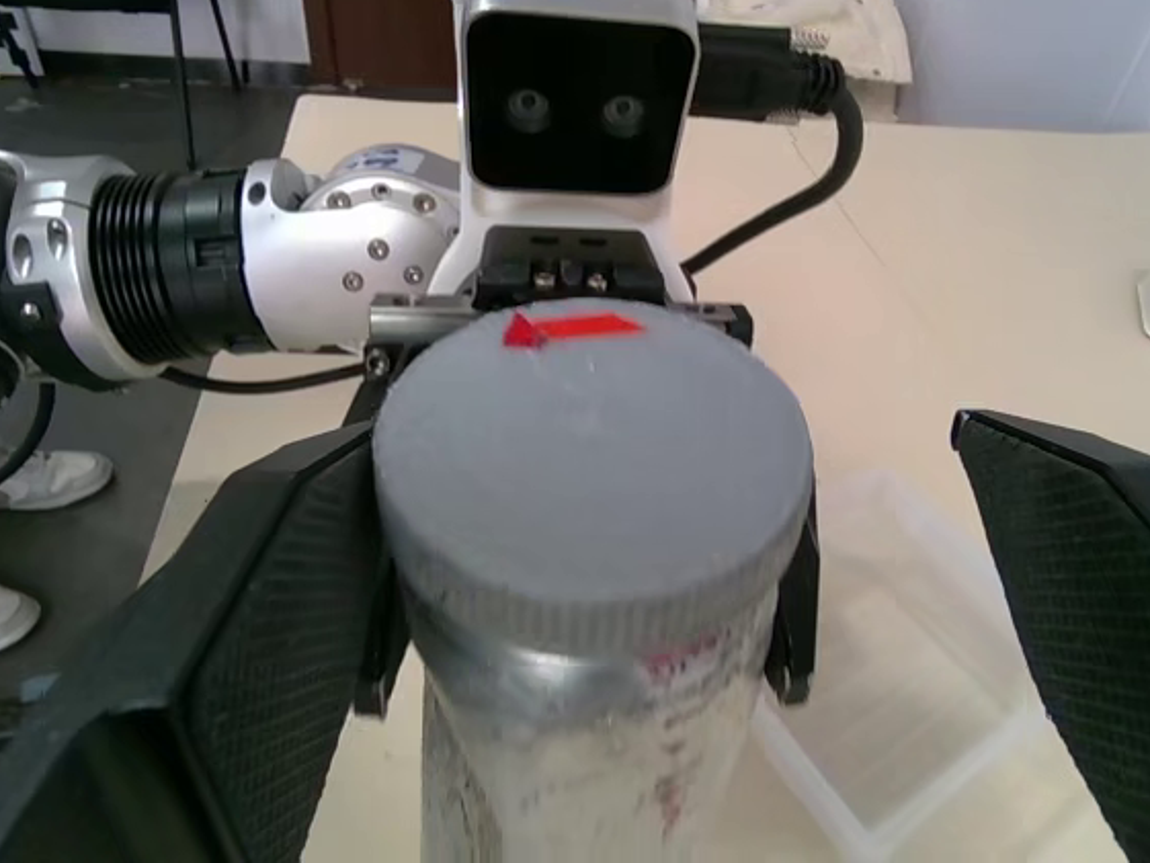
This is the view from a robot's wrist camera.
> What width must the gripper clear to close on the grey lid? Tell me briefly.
Roughly 4.6 cm.
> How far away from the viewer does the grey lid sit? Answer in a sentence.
The camera is 8.2 cm from the grey lid.
